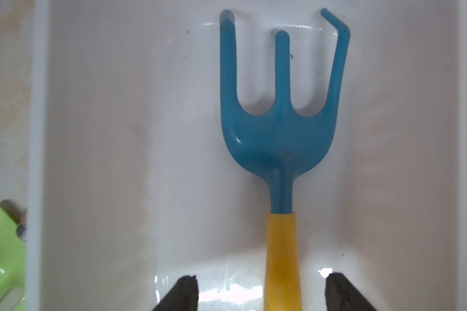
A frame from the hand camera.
(1) Which vertical adjustment, up or down in the camera picture, aims the jaws straight at the blue rake @ (x=282, y=135)?
Solution: Up
(2) Would the blue rake @ (x=282, y=135) remain out ahead of the end effector after it moves 0.02 metres forward?
Solution: Yes
(3) Estimate the left/right move needed to align the gripper with the blue rake @ (x=282, y=135). [m]
Solution: 0.011 metres right
